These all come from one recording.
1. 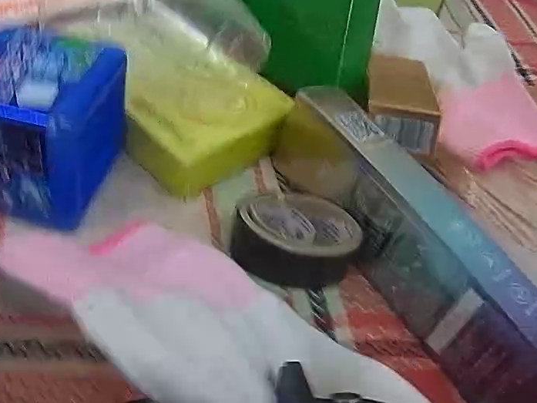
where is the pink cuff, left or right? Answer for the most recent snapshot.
left
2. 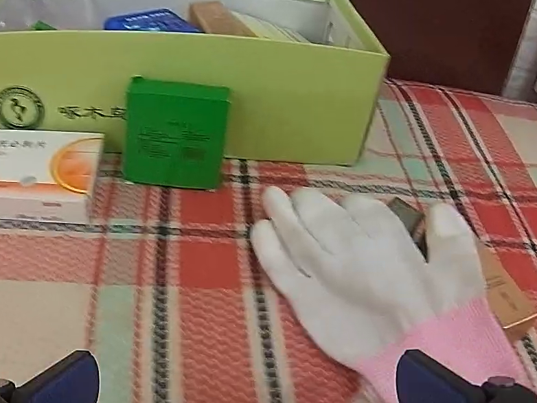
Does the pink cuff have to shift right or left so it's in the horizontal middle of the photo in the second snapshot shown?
left
